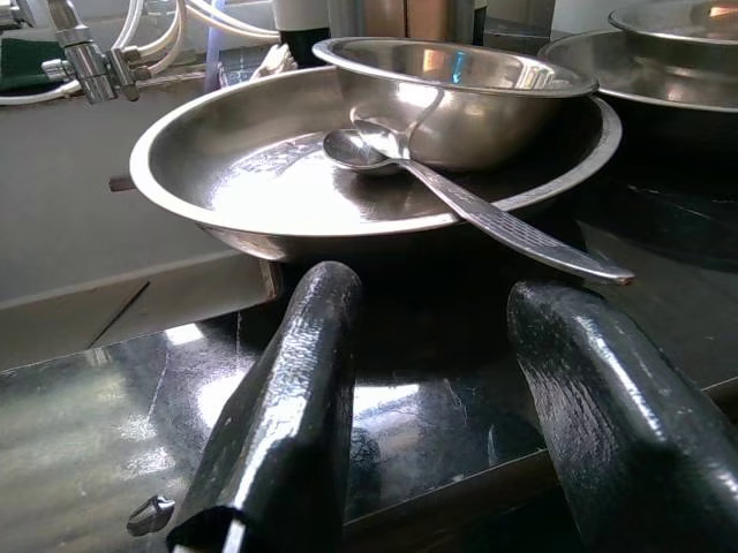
depth at the steel plate at (231, 190) = 21 cm
depth of the black counter at (138, 392) = 13 cm
pixel (68, 358) depth value = 14 cm
pixel (397, 243)–the black counter at (138, 392) distance = 8 cm
camera range to the small steel bowl at (462, 99) = 18 cm
pixel (208, 391) depth from viewpoint = 13 cm
lens-to-pixel (430, 304) distance = 15 cm
